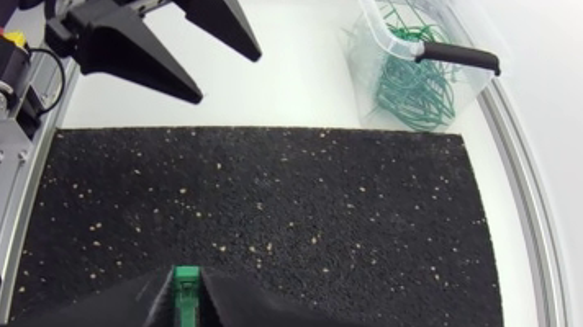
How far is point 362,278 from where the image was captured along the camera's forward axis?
0.391 metres

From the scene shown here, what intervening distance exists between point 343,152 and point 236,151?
136mm

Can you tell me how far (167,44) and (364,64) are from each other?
317 mm

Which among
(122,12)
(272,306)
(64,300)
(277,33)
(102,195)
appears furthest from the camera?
(277,33)

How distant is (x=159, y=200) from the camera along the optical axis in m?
0.406

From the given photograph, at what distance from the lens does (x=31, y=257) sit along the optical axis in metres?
0.341

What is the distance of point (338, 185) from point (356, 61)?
19.6cm

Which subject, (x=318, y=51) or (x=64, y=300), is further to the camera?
(x=318, y=51)

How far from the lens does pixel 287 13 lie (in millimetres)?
648

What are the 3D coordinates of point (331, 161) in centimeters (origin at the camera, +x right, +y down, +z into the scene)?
(5.1, -0.3, 46.7)

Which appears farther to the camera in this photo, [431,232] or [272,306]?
[431,232]

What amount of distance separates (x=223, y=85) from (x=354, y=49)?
0.205 metres

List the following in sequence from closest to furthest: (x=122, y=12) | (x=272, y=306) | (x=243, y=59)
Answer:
(x=272, y=306) → (x=122, y=12) → (x=243, y=59)

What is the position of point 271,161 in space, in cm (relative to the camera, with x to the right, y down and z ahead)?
(-2.5, -0.3, 45.5)

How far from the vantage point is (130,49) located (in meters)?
0.201

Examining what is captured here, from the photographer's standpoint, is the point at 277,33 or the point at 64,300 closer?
the point at 64,300

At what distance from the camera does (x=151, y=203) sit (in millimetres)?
403

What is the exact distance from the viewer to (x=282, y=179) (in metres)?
0.444

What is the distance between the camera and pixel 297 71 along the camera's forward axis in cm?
56.4

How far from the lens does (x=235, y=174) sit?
0.439 m

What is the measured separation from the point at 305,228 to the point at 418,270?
0.475 ft

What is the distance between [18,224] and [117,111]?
8.39 inches

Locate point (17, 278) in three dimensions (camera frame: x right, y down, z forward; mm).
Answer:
(-304, 134, 323)
